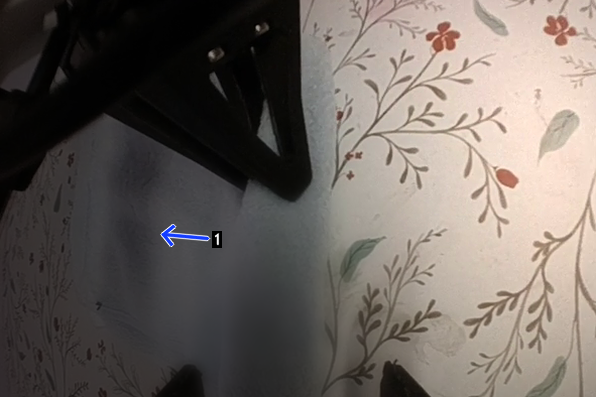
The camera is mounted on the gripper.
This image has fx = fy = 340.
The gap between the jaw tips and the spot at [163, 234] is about 0.141 m.
